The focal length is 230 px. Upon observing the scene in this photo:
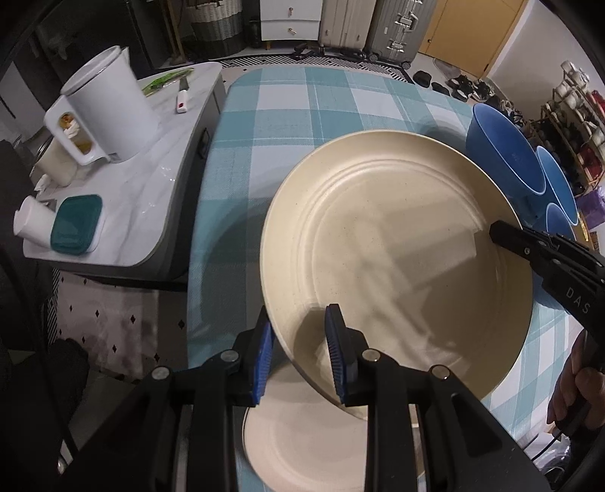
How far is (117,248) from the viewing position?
0.299 metres

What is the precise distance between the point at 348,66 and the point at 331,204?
1403 millimetres

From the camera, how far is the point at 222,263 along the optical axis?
0.217 metres

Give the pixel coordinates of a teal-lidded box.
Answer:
(75, 223)

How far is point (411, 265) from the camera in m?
0.145

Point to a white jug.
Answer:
[110, 109]

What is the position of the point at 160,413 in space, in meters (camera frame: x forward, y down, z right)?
(0.045, 0.046, -0.040)

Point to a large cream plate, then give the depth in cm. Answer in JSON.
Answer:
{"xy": [397, 246], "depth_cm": 14.8}

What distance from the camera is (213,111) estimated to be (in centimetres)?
47.4

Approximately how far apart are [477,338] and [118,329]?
0.878 metres

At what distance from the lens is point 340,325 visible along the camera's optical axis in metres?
0.098

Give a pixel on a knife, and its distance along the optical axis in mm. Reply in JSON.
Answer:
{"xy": [182, 98], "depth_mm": 392}

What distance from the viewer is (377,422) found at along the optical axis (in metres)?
0.046

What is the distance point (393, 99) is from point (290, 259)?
0.362m

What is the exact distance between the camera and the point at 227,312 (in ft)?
0.670

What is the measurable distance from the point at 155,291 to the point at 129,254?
0.381 metres

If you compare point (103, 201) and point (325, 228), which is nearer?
point (325, 228)

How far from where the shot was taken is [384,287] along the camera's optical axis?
0.459ft

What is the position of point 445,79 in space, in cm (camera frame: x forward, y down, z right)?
(114.0, -131.0, 110.9)

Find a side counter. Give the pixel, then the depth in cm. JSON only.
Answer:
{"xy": [151, 178], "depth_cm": 33.9}

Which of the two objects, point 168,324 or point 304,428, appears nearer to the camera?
point 304,428

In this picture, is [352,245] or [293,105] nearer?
[352,245]
